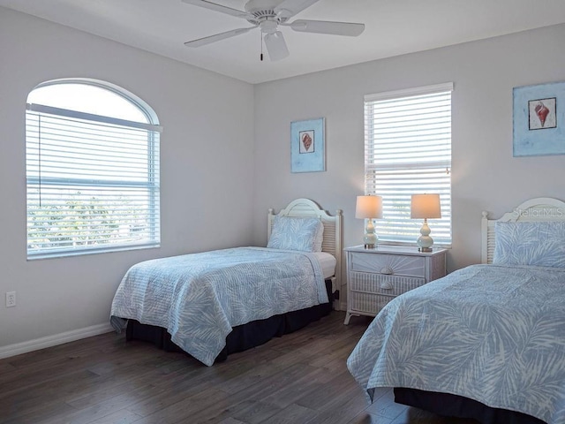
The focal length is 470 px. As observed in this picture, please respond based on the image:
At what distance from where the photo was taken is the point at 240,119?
5.53 metres

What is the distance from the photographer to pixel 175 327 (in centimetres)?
336

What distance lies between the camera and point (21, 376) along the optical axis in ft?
10.1

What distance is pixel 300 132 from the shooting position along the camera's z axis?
17.3ft

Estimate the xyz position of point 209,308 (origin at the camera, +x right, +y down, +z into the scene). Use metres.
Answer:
(-0.53, 0.70, 3.37)

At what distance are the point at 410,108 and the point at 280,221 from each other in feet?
5.89

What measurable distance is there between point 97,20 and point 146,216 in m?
1.79

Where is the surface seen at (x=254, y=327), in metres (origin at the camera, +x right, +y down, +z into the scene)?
(-0.22, 0.92, 3.72)

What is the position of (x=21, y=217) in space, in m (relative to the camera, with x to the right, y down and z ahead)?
(-1.99, 0.04, 3.56)

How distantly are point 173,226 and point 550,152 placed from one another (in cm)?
348

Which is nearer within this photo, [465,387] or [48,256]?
[465,387]

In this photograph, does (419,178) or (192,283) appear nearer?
(192,283)

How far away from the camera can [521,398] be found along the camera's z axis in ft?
6.79

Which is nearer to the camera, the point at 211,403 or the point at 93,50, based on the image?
the point at 211,403

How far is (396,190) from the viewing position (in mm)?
4609

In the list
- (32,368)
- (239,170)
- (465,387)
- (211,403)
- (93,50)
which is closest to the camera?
(465,387)

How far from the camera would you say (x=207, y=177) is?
511 cm

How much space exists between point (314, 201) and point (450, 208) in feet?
4.85

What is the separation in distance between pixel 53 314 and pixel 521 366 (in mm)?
3382

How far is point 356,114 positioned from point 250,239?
6.48 ft

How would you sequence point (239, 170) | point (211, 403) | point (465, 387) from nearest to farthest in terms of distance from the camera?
point (465, 387)
point (211, 403)
point (239, 170)

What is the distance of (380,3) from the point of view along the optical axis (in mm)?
3336

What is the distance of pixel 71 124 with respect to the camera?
3.94 meters
